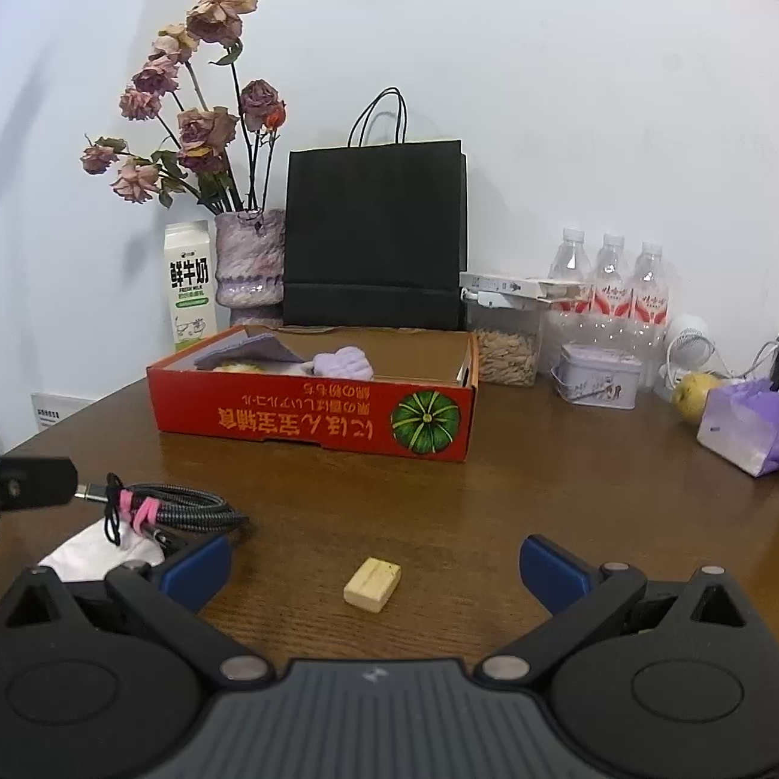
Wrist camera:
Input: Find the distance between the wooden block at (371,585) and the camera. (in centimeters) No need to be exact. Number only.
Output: 23
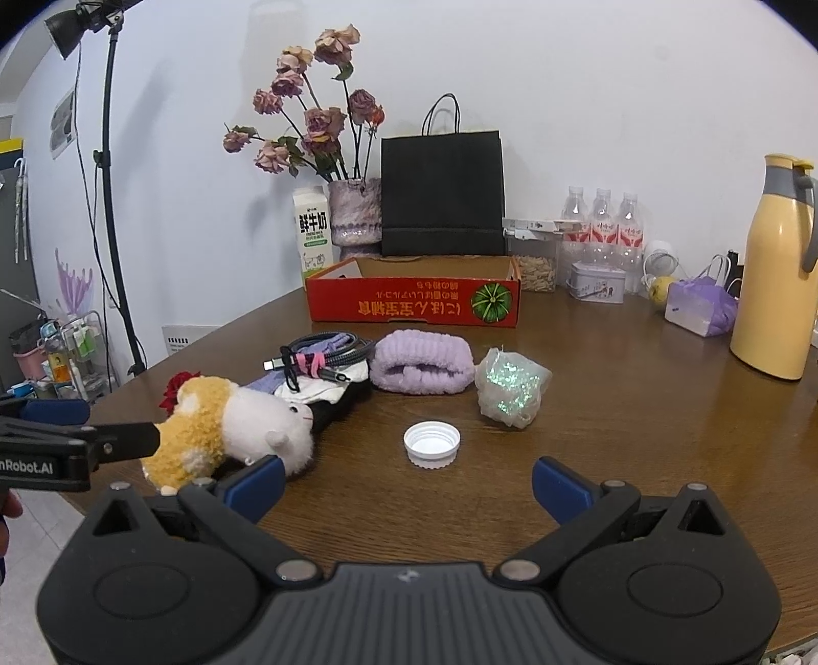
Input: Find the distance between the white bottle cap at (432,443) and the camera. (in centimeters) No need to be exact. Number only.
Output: 27
